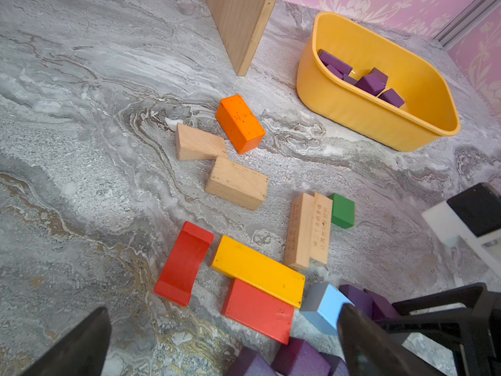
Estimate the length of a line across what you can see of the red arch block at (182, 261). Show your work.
True span ≈ 2.8 cm
Endpoints: (169, 256), (198, 269)
Span in pixels = √((198 - 169)² + (269 - 256)²) = 32 px
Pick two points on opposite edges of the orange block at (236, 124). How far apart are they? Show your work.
True span ≈ 3.9 cm
Endpoints: (225, 132), (253, 114)
Span in pixels = √((253 - 225)² + (132 - 114)²) = 33 px
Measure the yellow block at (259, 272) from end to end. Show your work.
True span ≈ 9.0 cm
Endpoints: (216, 251), (302, 294)
Span in pixels = √((302 - 216)² + (294 - 251)²) = 96 px
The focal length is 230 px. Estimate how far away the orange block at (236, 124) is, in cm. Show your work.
Distance from the camera = focal length · true span / span in pixels = 230 · 3.9 / 33 = 27.2 cm
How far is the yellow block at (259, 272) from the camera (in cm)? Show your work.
Distance from the camera = focal length · true span / span in pixels = 230 · 9.0 / 96 = 21.6 cm
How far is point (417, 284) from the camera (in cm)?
27.9
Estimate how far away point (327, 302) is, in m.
0.207
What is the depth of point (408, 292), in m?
0.271
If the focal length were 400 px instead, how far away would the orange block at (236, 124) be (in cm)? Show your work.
Distance from the camera = focal length · true span / span in pixels = 400 · 3.9 / 33 = 47.3 cm
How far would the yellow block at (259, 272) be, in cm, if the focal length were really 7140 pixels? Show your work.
Distance from the camera = focal length · true span / span in pixels = 7140 · 9.0 / 96 = 669.4 cm
